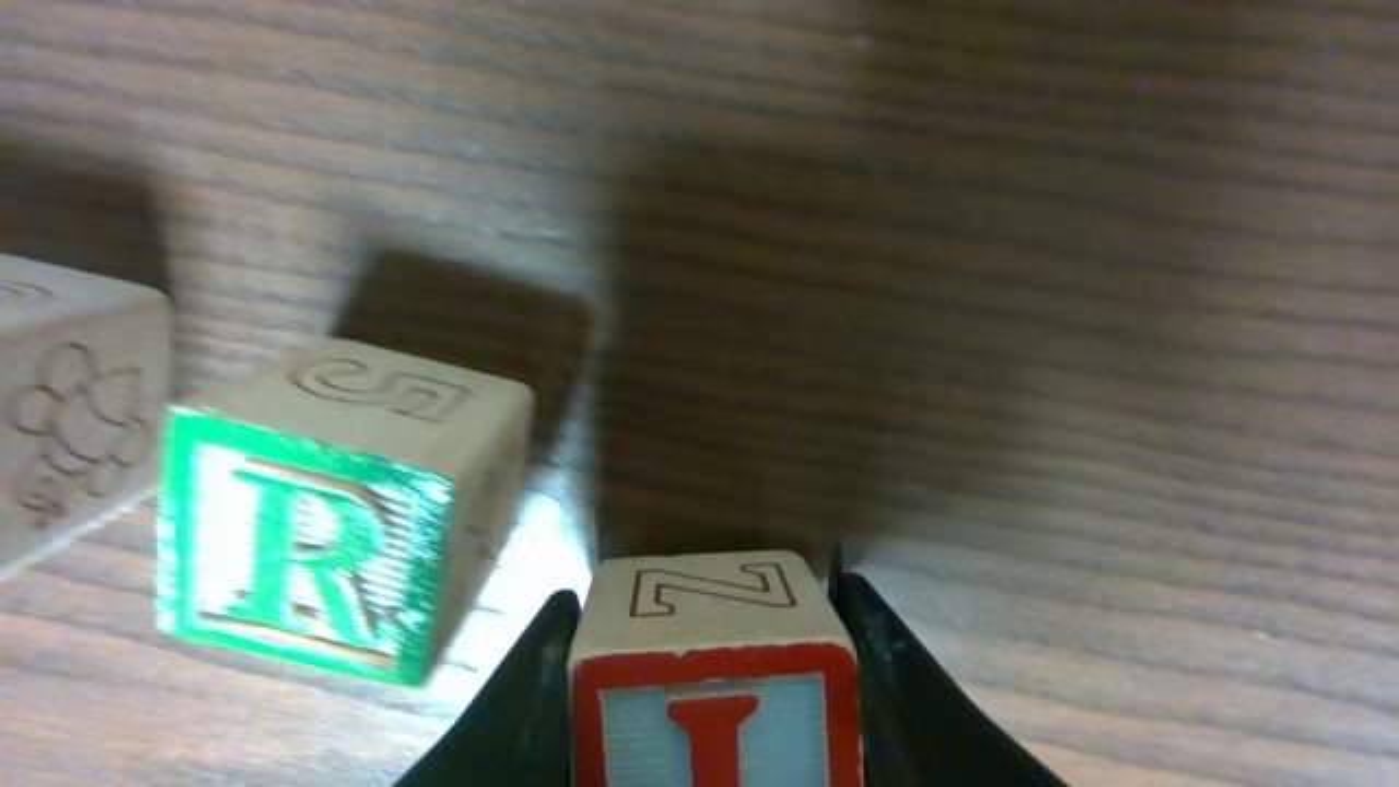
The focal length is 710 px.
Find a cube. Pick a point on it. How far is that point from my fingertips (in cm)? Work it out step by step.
Where the fingertips would meet: pixel (691, 650), depth: about 9.5 cm
Cube: pixel (346, 455), depth: about 7.1 cm
Ahead = object depth - fingertip depth = 7.1 - 9.5 = -2.4 cm
Right of the fingertips: about -3.5 cm
Down from the fingertips: about -2.8 cm
Straight-line distance = sqrt(ahead^2 + right^2 + down^2) = sqrt((-2.4)^2 + (-3.5)^2 + (-2.8)^2) = 5.1 cm
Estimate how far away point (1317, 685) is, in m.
0.108
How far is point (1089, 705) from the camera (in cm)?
11.1
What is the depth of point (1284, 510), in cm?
10.0
